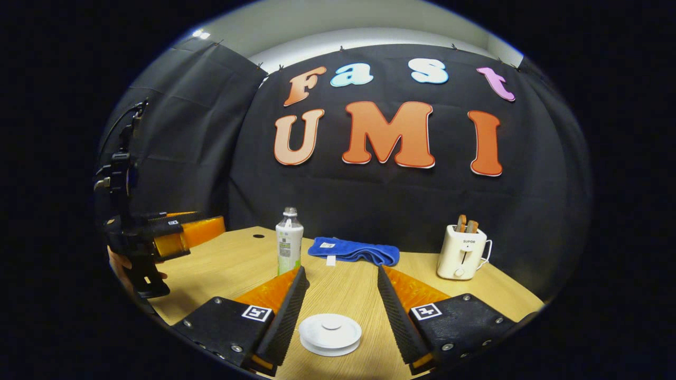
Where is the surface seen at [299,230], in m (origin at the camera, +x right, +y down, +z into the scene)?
(-0.081, 0.081, 0.325)

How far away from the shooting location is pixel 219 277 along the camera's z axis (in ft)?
0.975

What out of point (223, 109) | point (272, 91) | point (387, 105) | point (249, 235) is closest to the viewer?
point (387, 105)

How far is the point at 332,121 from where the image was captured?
28.00 inches

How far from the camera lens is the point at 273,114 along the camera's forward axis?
34.67 inches

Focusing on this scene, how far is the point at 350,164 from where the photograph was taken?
2.207 ft

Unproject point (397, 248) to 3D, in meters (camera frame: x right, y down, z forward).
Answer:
(0.224, 0.235, 0.591)

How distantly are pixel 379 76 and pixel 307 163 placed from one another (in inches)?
25.12

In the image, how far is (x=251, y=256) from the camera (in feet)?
1.539

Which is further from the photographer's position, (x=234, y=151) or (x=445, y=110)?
(x=234, y=151)

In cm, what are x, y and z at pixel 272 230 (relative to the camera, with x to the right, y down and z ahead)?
(-35.3, 21.7, 82.9)

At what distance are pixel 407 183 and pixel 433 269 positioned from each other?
14.06 inches

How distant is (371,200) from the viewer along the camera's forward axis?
64.4cm

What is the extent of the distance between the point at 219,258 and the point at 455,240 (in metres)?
0.693

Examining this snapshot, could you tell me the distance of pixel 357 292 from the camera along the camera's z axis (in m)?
0.334

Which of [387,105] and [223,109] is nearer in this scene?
[387,105]

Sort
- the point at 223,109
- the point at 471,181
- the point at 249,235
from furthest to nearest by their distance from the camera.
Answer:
the point at 223,109 → the point at 249,235 → the point at 471,181

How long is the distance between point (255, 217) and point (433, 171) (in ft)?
2.979

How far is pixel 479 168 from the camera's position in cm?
45.0

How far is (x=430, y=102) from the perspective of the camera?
52.9cm

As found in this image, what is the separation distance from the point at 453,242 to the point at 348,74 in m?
0.994

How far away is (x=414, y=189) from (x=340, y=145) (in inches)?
14.31

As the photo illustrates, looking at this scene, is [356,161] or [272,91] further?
[272,91]
